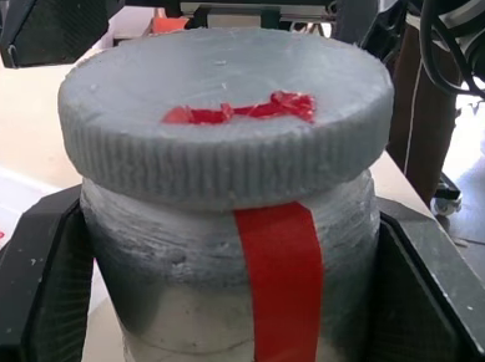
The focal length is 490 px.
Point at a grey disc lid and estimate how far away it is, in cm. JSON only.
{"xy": [243, 162], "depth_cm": 5.9}
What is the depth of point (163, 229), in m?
0.065
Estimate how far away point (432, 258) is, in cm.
6.9
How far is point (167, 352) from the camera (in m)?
0.075
